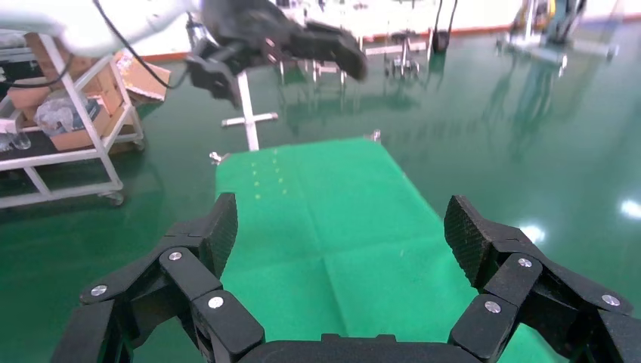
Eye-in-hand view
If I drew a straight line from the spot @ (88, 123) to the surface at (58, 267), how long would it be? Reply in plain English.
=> 0.66 m or so.
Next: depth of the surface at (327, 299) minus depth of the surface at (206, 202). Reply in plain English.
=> -1.05 m, approximately.
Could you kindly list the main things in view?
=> Black gripper, another robot arm, green cloth-like surface, white rack, cardboard boxes, shiny floor.
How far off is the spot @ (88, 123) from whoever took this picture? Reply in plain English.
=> I'd estimate 1.51 m.
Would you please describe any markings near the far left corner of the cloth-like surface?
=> Rows of small light dots.
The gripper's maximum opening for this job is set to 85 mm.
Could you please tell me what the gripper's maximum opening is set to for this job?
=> The gripper's maximum opening is set to 85 mm.
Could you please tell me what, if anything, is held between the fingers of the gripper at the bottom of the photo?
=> Nothing; it is empty.
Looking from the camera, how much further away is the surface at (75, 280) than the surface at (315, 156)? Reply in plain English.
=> 0.25 m farther.
